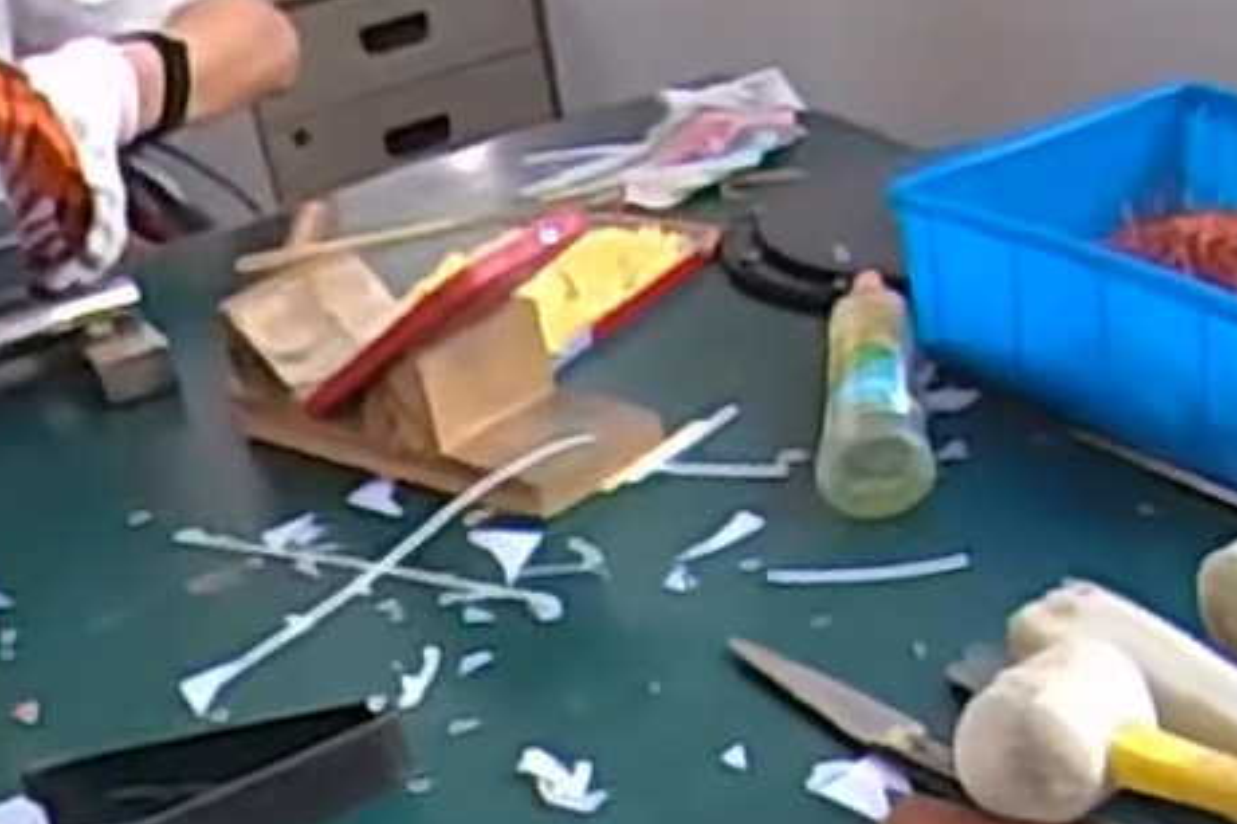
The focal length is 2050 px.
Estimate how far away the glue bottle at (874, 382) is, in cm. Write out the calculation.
Opposite edges: (854, 279), (898, 517)
Real size ≈ 11.1 cm
Apparent size = sqrt((898 - 854)^2 + (517 - 279)^2) = 242 px
Distance = focal length * real size / apparent size = 2050 * 11.1 / 242 = 94.0 cm
